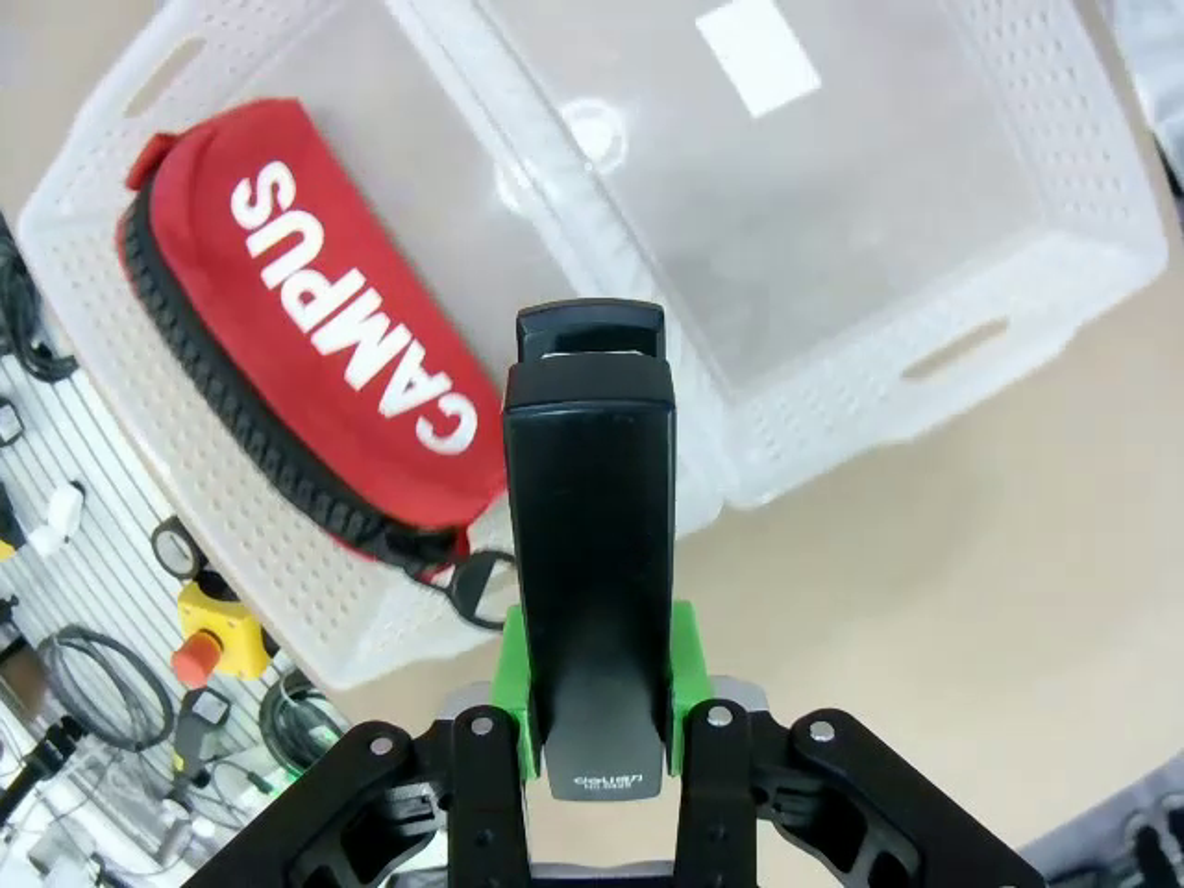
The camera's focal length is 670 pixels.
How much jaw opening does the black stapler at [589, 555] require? Best guess: 2.5 cm.
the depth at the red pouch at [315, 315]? Its depth is about 24.7 cm.
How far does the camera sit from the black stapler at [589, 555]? About 10.6 cm from the camera.
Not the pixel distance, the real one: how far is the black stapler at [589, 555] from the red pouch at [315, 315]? approx 19.3 cm
